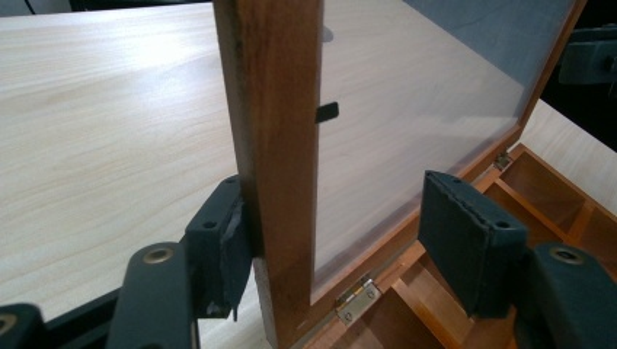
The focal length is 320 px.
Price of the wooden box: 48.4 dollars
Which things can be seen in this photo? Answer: A wooden box with compartments and an open clear-paneled lid, metal hinges, a light wood-grain table and black gripper fingers are in view.
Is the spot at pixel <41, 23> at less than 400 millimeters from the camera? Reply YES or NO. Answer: YES
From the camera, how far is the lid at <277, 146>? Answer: 70 millimeters
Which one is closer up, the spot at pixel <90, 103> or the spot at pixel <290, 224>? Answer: the spot at pixel <290, 224>
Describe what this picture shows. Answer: A black gripper is positioned around the edge of the raised, clear-paneled lid of a brown wooden compartment box on a light wood-grain surface.
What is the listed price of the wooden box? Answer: The wooden box is listed at 48.4 dollars.
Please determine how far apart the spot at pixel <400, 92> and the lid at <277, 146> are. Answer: 56 millimeters
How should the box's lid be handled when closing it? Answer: Hold it by its wooden frame and lower it slowly, without pressing on the clear panel or forcing the hinges.
